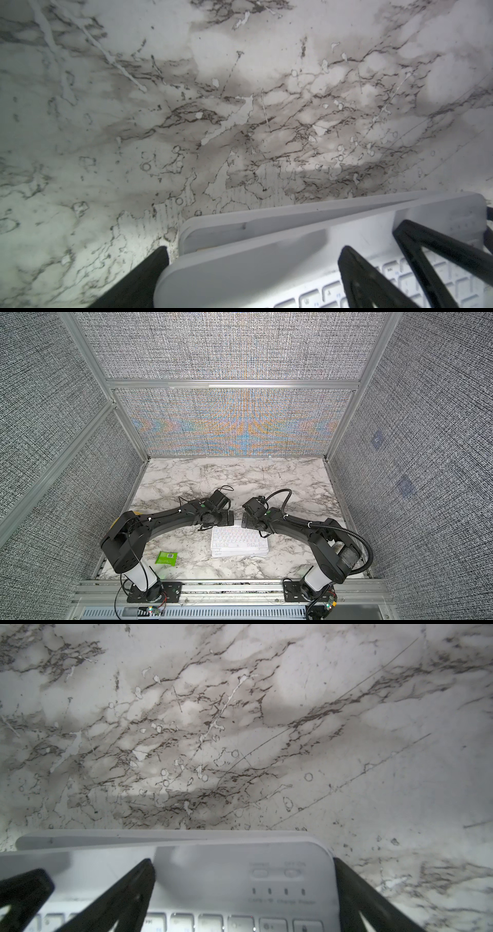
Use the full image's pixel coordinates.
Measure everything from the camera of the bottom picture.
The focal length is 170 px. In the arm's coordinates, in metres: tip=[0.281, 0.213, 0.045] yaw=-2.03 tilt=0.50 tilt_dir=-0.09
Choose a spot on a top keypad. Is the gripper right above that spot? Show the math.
Top keypad: pixel (240, 877)
Spot straight below the gripper: (241, 872)
Offset right in the image ≈ 0.002 m
Offset up in the image ≈ 0.003 m
Image right, in the arm's axes = (cos(yaw), sin(yaw)) = (cos(-2.03), sin(-2.03)) = (-0.443, -0.896)
Image up, in the arm's axes = (-sin(yaw), cos(yaw)) = (0.896, -0.443)
Move = offset right × image right + offset up × image up = 0.002 × (-0.443, -0.896) + 0.003 × (0.896, -0.443) = (0.002, -0.003) m
Goal = tip + move = (0.281, 0.213) + (0.002, -0.003) = (0.283, 0.210) m
Length of the move = √(0.002² + (-0.003)²) = 0.004 m
Lined up (within 0.02 m)? 0.004 < 0.02, so yes
